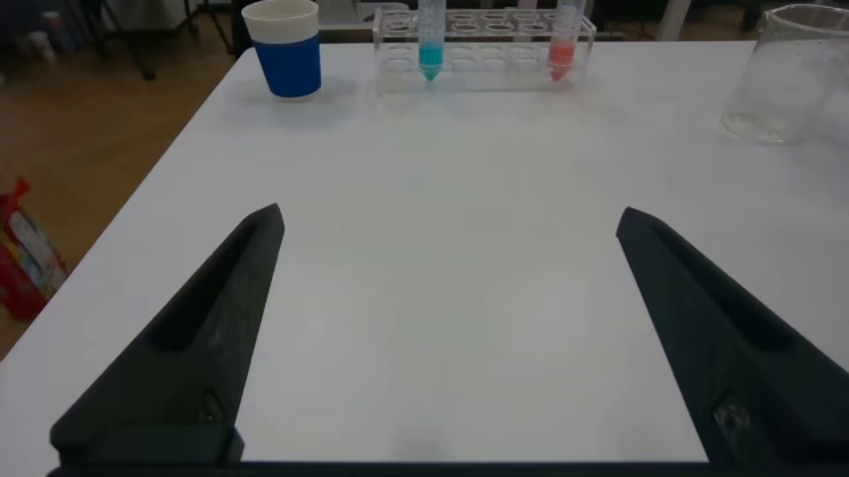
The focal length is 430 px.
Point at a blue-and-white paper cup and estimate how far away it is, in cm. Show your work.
Location: (281, 57)
Endpoints: (256, 51), (319, 48)
Apparent size = √((319 − 256)² + (51 − 48)²) = 63 px
True size ≈ 6.4 cm
Depth = focal length × true size ÷ apparent size = 430 × 6.4 ÷ 63 = 43.7 cm
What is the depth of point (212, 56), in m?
2.498
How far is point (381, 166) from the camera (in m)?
0.389
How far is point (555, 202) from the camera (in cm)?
35.3
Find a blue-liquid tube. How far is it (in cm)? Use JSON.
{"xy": [431, 19], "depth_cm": 45.0}
